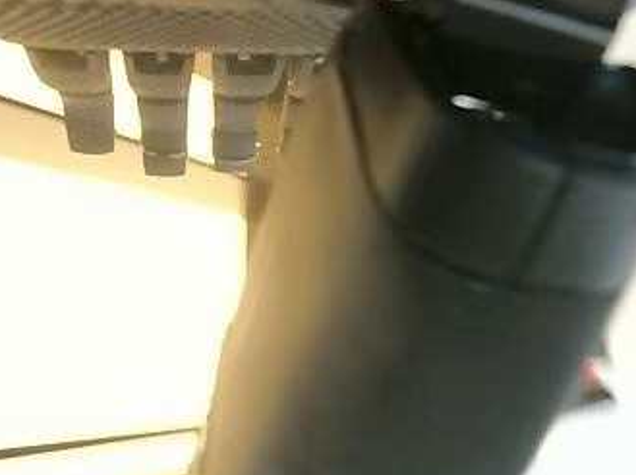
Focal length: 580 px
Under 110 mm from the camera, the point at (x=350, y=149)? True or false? true
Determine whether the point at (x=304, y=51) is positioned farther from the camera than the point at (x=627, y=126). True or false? true
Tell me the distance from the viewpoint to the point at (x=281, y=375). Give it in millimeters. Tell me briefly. 76 mm, roughly.
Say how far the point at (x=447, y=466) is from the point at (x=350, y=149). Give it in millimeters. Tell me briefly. Just about 40 mm.
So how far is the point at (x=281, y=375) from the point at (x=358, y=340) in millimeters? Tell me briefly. About 16 mm, straight-line.
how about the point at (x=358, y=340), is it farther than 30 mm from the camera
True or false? true
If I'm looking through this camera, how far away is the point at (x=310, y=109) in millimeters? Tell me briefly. 66 mm, roughly.
